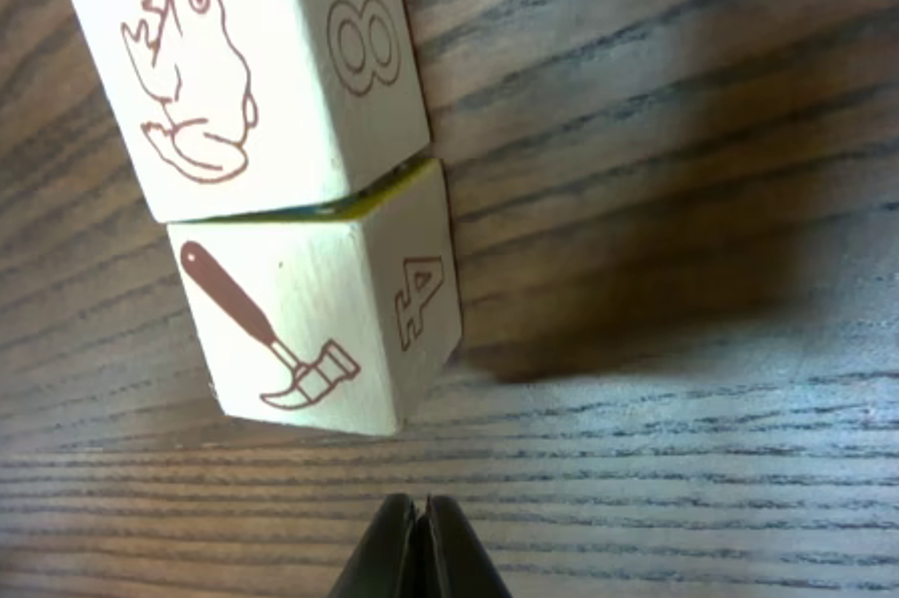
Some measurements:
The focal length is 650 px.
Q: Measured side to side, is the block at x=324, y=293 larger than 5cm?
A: No
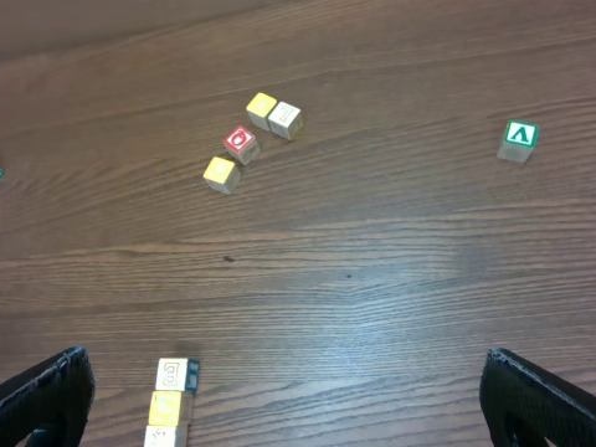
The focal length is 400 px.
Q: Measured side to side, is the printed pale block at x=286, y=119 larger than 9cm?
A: No
